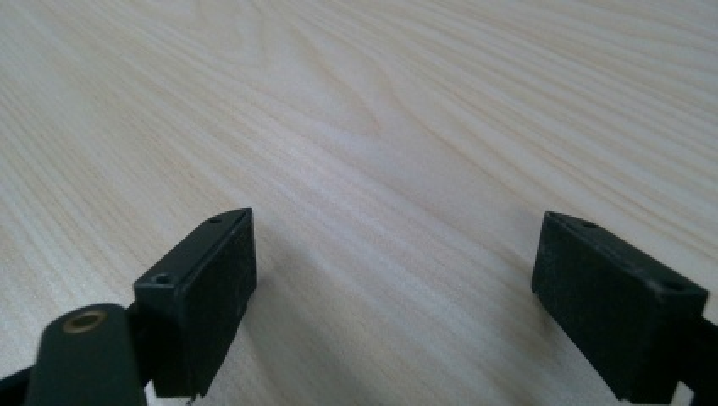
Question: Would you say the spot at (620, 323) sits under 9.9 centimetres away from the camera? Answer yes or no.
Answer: Yes.

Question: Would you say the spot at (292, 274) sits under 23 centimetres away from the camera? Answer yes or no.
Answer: Yes.

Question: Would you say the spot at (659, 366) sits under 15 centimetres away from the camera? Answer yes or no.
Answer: Yes.

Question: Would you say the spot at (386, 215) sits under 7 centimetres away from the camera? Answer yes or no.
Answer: No.

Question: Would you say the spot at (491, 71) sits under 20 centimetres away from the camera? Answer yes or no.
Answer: Yes.

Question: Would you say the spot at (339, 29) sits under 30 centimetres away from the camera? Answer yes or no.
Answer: Yes.

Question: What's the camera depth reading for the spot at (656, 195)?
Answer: Approximately 11.9 centimetres.

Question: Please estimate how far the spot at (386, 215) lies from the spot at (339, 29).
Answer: Approximately 9.0 centimetres.

